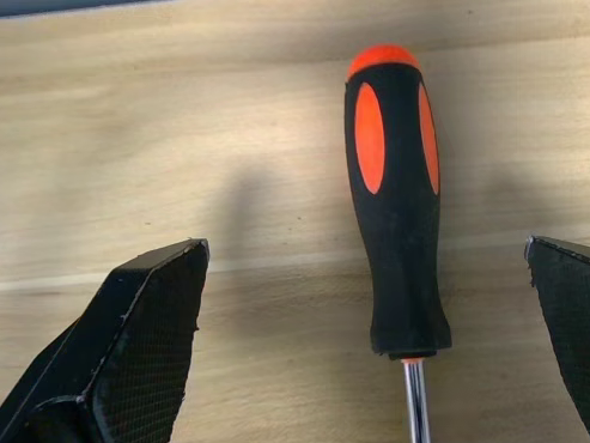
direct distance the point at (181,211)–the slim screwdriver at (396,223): 0.064 m.
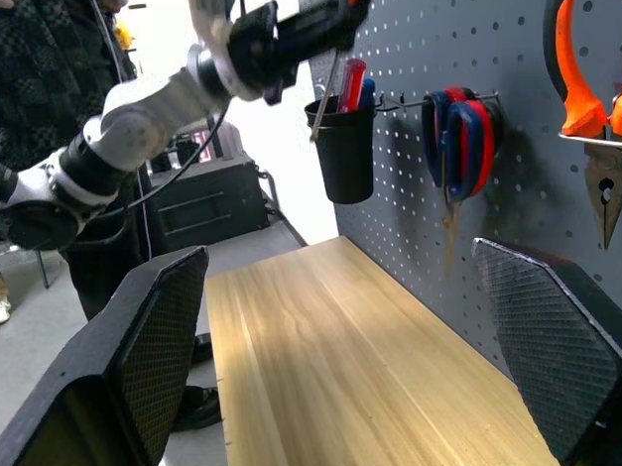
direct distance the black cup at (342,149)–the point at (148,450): 0.388 m.
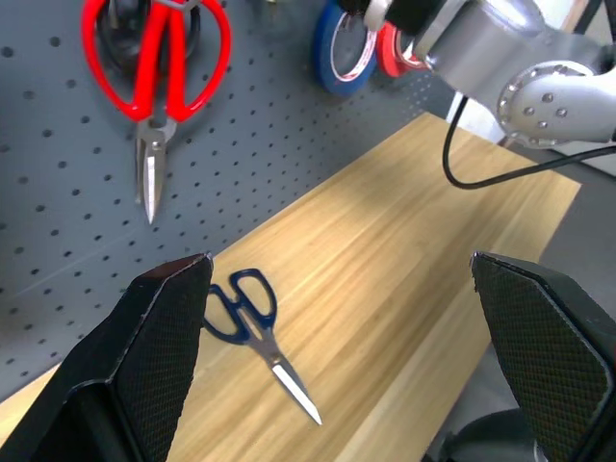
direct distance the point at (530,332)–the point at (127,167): 0.288 m.
